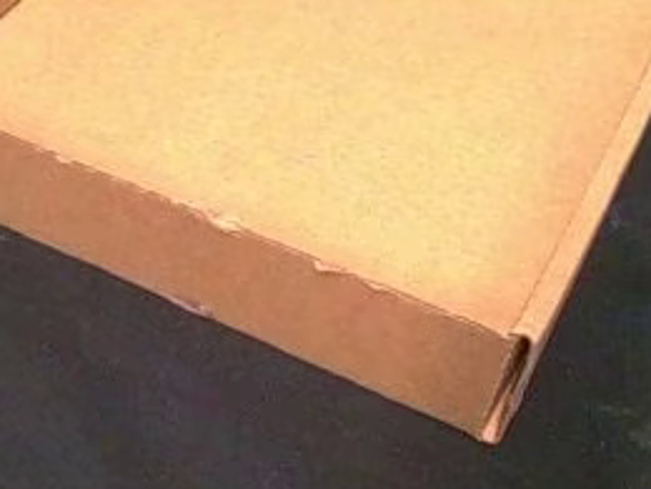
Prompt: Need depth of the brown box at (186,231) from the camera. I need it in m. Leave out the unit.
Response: 0.221

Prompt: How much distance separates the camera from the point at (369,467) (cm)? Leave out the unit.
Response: 21.7

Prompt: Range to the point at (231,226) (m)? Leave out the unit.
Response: 0.213

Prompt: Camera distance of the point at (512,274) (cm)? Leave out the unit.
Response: 25.5

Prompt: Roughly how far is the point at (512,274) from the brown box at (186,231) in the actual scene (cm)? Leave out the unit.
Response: 8.6

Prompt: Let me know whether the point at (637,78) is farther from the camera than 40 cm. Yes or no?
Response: No

